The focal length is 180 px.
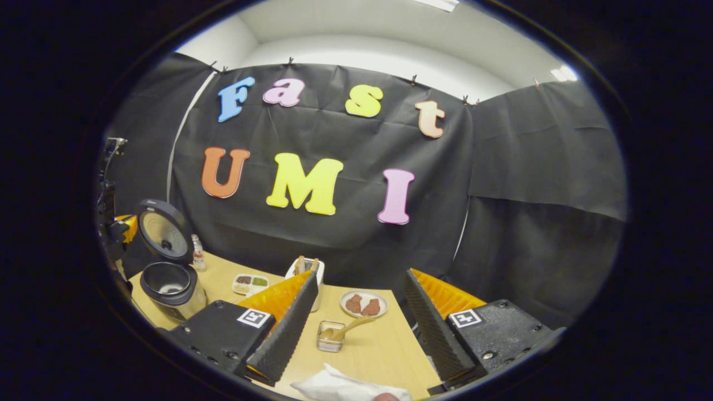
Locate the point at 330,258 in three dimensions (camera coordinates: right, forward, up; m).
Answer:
(-0.146, 0.861, -0.308)

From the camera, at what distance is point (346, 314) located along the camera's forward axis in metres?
0.559

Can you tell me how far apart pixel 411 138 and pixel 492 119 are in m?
0.571

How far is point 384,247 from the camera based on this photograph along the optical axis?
891mm

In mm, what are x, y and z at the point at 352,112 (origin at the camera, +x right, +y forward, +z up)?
(-34, 870, 577)

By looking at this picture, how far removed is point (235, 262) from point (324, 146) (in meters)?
0.877

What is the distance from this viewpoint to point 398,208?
0.886m

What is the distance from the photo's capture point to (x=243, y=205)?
2.608ft

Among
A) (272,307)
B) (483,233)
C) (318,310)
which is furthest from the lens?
(483,233)

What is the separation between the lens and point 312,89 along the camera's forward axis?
0.821 m

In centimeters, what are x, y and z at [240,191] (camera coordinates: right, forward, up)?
(-61.7, 79.0, 7.4)

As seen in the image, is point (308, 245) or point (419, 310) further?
point (308, 245)

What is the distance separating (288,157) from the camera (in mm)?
835

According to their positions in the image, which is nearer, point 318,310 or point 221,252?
point 318,310

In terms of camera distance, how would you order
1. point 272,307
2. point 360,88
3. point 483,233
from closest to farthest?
point 272,307
point 483,233
point 360,88

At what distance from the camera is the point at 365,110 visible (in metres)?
0.879

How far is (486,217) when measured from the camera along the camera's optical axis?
766mm

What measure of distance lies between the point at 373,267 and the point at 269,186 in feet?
2.358

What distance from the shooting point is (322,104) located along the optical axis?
0.841 m

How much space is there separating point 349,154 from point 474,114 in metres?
0.938

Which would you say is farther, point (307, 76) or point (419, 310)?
point (307, 76)

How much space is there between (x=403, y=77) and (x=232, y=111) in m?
1.117

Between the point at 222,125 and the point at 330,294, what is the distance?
1184mm
